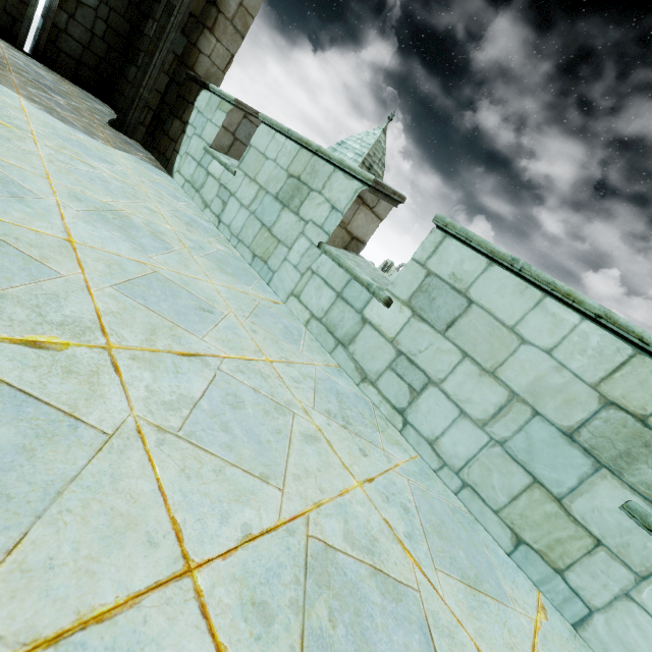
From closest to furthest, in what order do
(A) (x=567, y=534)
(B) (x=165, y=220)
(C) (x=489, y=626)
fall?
(C) (x=489, y=626) → (A) (x=567, y=534) → (B) (x=165, y=220)

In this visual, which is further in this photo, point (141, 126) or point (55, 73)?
point (55, 73)

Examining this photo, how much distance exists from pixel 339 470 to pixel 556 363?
1645mm

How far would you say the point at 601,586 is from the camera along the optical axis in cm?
194

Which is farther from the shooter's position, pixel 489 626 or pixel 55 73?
pixel 55 73

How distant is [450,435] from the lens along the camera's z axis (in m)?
2.54

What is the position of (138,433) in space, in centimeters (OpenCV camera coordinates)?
(-74, 42, 129)

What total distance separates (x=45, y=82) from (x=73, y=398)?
309 inches

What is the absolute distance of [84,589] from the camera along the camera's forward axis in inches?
32.8

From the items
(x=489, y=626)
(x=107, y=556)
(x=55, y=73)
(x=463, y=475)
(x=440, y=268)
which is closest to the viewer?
(x=107, y=556)

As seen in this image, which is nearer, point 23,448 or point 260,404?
point 23,448

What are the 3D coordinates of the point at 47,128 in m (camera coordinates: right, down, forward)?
(-3.21, -2.27, 3.76)

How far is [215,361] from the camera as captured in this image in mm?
2008

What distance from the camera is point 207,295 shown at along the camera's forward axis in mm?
2699

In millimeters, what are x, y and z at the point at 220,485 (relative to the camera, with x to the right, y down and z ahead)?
(-427, 645, 1319)

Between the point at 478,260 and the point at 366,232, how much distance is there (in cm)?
152

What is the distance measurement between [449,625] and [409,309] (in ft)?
6.81

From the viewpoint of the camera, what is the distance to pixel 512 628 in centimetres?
167

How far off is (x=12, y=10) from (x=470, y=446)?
11.4 meters

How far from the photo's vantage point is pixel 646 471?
1.91m

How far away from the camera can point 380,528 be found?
5.52 feet

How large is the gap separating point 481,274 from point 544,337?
0.65 m

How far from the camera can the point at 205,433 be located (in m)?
1.49
